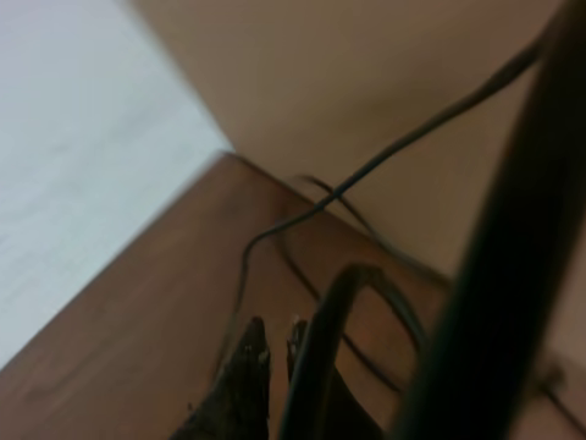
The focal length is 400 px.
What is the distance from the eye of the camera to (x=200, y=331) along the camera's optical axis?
0.437 metres

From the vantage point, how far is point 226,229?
1.670 feet

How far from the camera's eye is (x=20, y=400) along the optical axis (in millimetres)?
453

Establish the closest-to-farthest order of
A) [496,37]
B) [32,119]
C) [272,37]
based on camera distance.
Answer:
[496,37] → [272,37] → [32,119]

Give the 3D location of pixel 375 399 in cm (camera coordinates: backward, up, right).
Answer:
(-35.1, -15.7, 7.2)

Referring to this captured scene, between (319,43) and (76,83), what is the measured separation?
0.957 ft

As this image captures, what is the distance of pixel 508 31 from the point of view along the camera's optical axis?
0.153 meters

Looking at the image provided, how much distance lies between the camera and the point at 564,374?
1.058ft

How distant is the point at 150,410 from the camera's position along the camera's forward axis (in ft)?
1.322

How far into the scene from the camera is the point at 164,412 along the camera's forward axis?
1.306ft

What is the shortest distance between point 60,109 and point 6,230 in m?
0.146

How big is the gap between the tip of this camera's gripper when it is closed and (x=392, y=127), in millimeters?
197

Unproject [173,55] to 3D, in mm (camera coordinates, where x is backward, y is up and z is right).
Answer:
(-433, 183, -133)

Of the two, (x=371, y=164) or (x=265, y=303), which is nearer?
(x=371, y=164)

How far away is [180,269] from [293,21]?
34.4 centimetres

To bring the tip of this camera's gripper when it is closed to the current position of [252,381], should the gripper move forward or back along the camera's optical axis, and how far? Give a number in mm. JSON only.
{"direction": "back", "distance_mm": 27}

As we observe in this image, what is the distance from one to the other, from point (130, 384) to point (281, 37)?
1.265 ft

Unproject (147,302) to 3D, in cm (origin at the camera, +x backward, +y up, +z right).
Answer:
(-48.0, -10.2, -18.1)

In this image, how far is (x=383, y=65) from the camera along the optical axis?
0.216m

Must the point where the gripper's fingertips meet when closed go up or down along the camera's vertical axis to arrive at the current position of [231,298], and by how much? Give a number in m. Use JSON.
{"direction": "down", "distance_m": 0.056}

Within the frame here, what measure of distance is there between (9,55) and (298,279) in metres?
0.357

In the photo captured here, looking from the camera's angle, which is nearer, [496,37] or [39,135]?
[496,37]

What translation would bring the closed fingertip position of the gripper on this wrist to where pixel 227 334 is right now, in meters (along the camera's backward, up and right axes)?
(-0.331, -0.089, -0.066)

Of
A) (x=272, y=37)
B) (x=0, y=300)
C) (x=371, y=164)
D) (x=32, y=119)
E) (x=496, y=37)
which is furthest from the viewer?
(x=0, y=300)

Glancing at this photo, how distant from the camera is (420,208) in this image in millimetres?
312

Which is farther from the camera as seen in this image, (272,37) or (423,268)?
(423,268)

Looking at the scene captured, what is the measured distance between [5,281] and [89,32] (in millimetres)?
293
